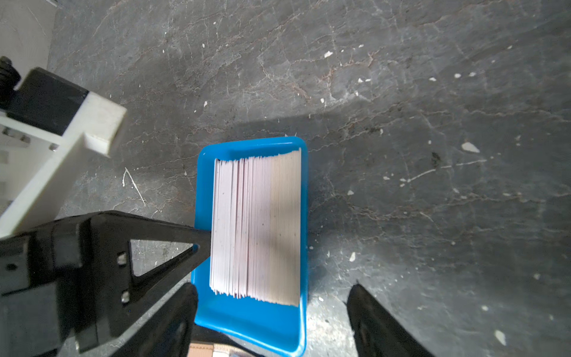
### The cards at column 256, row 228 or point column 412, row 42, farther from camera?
Point column 412, row 42.

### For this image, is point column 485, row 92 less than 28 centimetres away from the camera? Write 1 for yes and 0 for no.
1

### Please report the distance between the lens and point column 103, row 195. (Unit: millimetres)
Approximately 296 millimetres.

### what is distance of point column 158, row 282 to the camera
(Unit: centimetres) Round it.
Approximately 13 centimetres.

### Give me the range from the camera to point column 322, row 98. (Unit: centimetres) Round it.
Approximately 17 centimetres.

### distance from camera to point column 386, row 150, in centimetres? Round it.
Approximately 15 centimetres.

